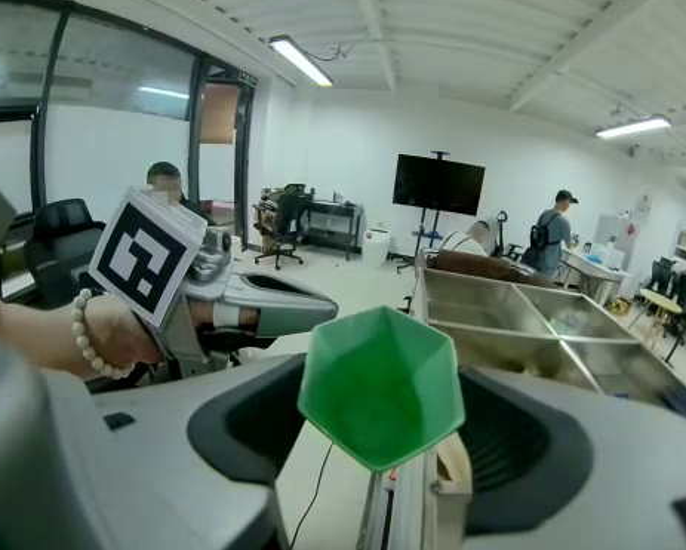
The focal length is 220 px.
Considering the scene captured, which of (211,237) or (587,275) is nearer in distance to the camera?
(211,237)

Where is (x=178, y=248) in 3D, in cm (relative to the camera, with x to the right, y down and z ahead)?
(-10.3, -1.4, 12.7)

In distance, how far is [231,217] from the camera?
3395 millimetres

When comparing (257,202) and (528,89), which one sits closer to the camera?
(528,89)

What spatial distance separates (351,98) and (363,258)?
2545mm

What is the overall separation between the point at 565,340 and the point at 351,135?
3.645m

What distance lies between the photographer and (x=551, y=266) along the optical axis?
5.673ft

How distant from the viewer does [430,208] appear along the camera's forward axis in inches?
110.91

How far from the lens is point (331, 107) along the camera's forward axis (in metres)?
3.012

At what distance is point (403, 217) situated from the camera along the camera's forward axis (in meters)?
3.276

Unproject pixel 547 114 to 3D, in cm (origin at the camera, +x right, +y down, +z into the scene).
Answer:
(293.2, -232.7, 191.4)

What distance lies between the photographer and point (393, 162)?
3028 mm

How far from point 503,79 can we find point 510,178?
4.673 ft

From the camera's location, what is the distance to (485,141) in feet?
8.090

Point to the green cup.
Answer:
[380,389]

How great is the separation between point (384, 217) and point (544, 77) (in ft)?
9.201

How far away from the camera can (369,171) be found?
319.6cm

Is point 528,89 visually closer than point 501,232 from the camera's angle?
Yes
